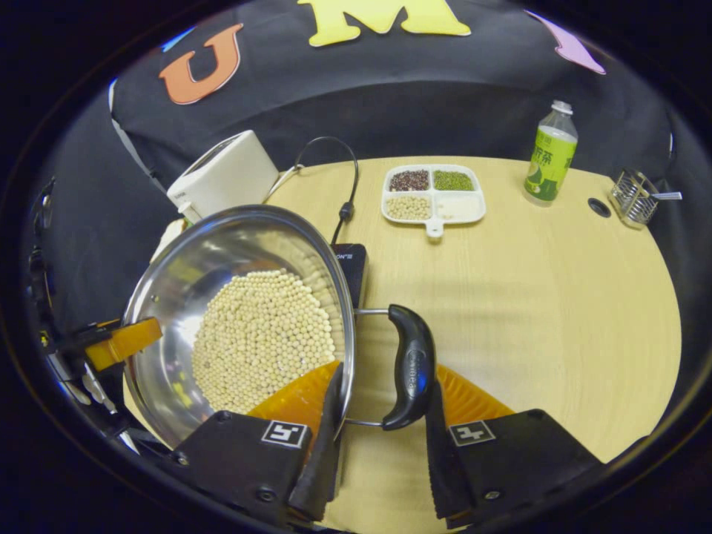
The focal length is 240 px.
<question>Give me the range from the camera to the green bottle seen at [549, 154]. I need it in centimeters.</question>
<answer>Approx. 21.3 centimeters</answer>
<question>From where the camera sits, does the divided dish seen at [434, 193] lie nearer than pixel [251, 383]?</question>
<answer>Nope</answer>
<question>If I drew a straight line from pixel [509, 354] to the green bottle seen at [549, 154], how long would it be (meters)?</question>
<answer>Approx. 0.308 meters</answer>
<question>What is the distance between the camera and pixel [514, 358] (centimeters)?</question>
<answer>Approx. 19.5 centimeters</answer>
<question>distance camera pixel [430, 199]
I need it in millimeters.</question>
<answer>Approx. 340 millimeters</answer>
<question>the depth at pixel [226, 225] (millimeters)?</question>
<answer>Approx. 214 millimeters</answer>
